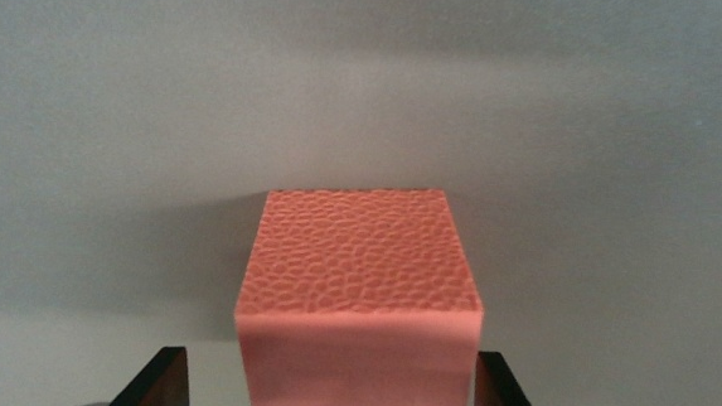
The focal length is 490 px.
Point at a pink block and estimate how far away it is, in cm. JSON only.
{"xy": [361, 308], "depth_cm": 11.9}
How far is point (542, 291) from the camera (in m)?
0.190
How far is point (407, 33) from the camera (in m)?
0.140
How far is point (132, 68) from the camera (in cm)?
14.4
